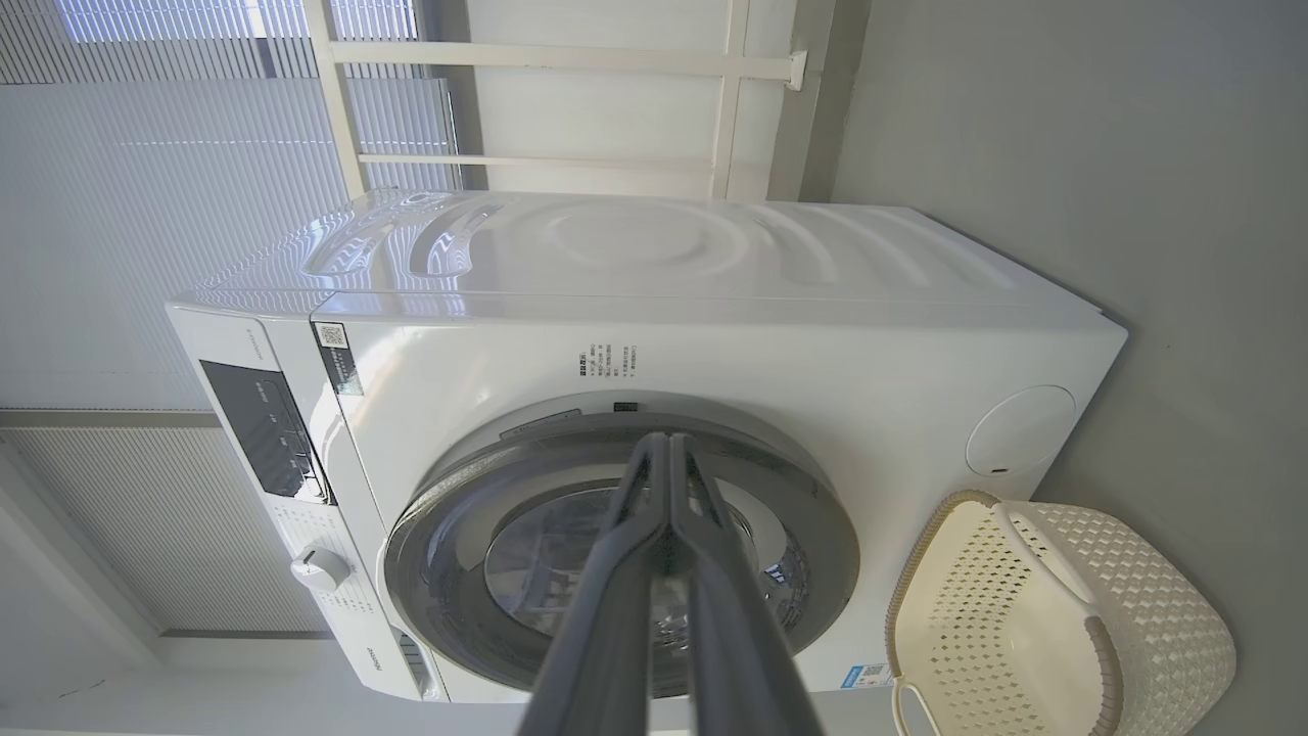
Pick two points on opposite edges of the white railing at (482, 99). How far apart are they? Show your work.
Real size ≈ 74.1 cm
Opposite edges: (325, 99), (737, 99)
Size in the image = 737 − 325 = 412 px
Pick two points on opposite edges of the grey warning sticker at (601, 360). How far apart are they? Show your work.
Real size ≈ 4.4 cm
Opposite edges: (578, 360), (637, 360)
Size in the image = 637 − 578 = 59 px
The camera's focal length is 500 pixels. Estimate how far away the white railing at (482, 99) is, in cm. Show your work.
Distance from the camera = focal length × real size ÷ size in the image = 500 × 74.1 ÷ 412 = 89.9 cm
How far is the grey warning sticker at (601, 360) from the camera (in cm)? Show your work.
Distance from the camera = focal length × real size ÷ size in the image = 500 × 4.4 ÷ 59 = 37.3 cm
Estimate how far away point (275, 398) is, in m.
0.403
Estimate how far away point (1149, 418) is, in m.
0.396
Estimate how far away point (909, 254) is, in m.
0.534
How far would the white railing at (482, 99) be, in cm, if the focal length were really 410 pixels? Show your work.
Distance from the camera = focal length × real size ÷ size in the image = 410 × 74.1 ÷ 412 = 73.7 cm
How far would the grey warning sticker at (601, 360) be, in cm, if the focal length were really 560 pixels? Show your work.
Distance from the camera = focal length × real size ÷ size in the image = 560 × 4.4 ÷ 59 = 41.8 cm
